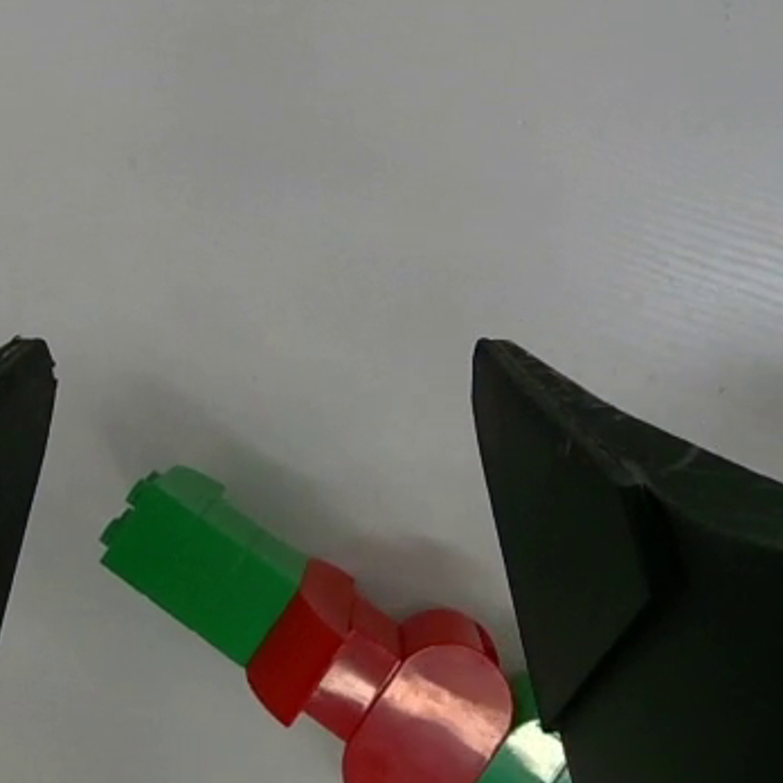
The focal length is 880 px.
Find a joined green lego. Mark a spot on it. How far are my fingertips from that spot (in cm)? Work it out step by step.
Where the fingertips would meet: pixel (255, 358), depth: about 14.9 cm
Joined green lego: pixel (185, 547), depth: about 28.4 cm
Ahead = object depth - fingertip depth = 28.4 - 14.9 = 13.5 cm
Right of the fingertips: about -2.8 cm
Down from the fingertips: about 7.6 cm
Total distance = sqrt(ahead^2 + right^2 + down^2) = sqrt(13.5^2 + (-2.8)^2 + 7.6^2) = 15.7 cm
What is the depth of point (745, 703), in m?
0.06
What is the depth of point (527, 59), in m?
0.33
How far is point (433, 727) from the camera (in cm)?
26.8
